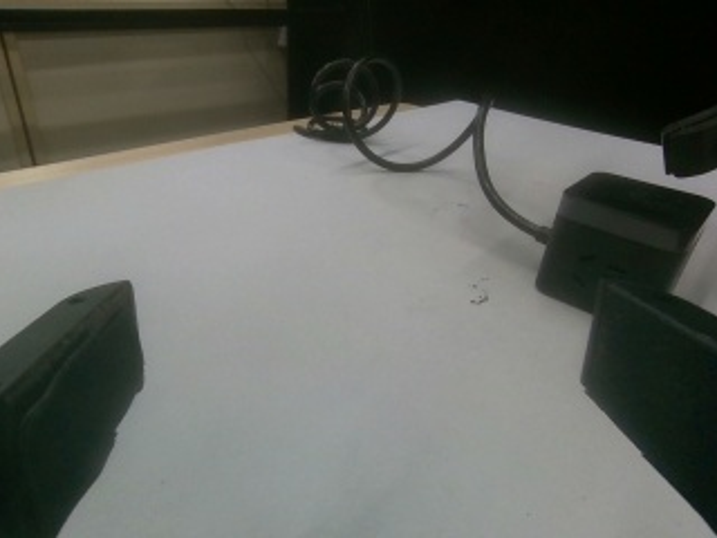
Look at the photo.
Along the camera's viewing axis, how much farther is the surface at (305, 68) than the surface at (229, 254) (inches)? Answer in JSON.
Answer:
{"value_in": 46.9}
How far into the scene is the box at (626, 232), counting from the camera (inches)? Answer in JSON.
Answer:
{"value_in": 9.5}
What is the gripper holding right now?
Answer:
The gripper is not holding anything.
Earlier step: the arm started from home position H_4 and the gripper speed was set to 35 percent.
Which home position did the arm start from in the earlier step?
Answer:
Home position H_4
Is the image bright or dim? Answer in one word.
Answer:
Dim
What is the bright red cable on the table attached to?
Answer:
The cable is black, attached to a black block.
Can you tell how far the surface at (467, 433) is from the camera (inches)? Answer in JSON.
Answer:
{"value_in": 7.5}
